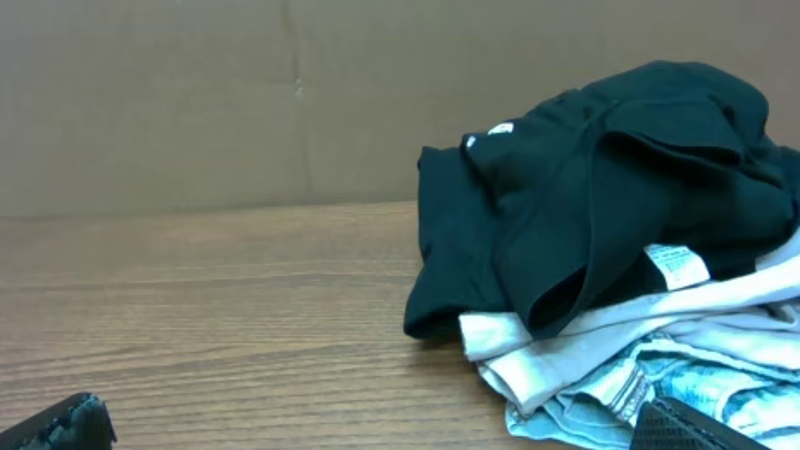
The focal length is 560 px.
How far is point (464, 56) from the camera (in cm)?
56.9
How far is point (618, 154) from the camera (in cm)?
29.9
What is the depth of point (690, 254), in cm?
31.2
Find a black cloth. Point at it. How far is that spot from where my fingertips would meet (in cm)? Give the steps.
Where the fingertips would meet: at (369, 425), depth ≈ 9.5 cm
Black cloth: at (638, 164), depth ≈ 29.7 cm
Ahead = object depth - fingertip depth = 29.7 - 9.5 = 20.2 cm
Right of the fingertips ≈ 14.3 cm
Down from the fingertips ≈ -6.4 cm
Total distance = sqrt(ahead^2 + right^2 + down^2) = sqrt(20.2^2 + 14.3^2 + (-6.4)^2) = 25.6 cm
